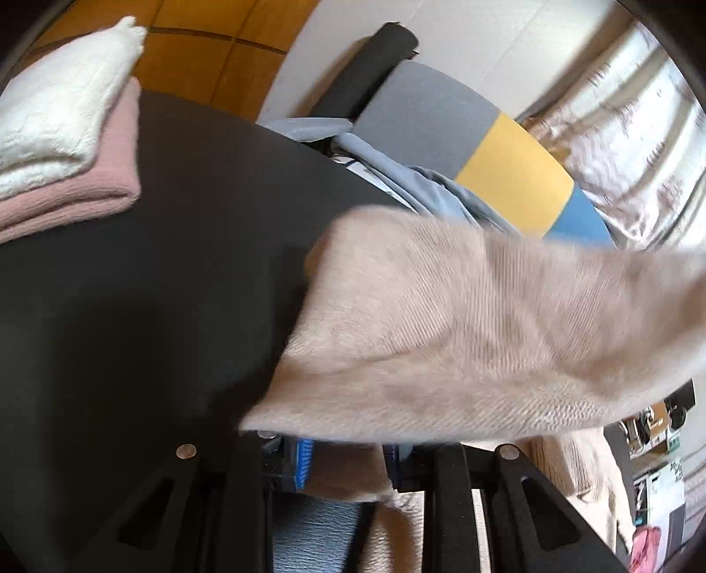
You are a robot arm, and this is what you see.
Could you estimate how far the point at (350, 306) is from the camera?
132 millimetres.
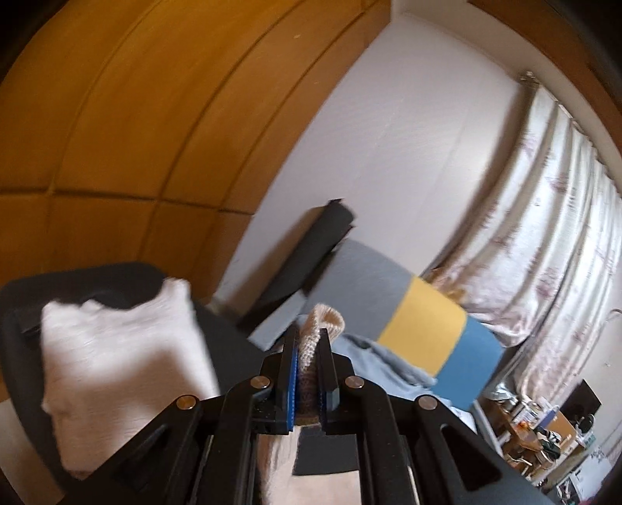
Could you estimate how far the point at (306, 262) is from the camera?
1101 millimetres.
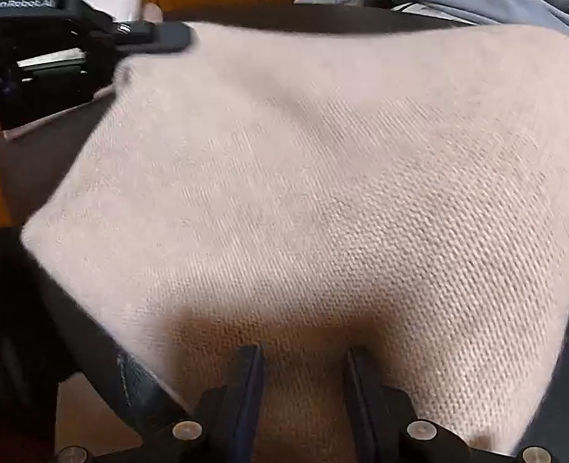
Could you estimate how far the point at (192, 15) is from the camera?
655 millimetres.
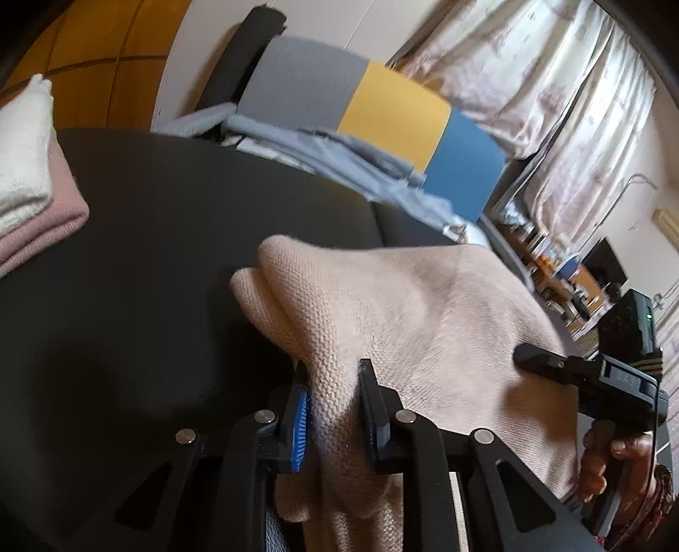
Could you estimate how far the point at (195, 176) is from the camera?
270 millimetres.
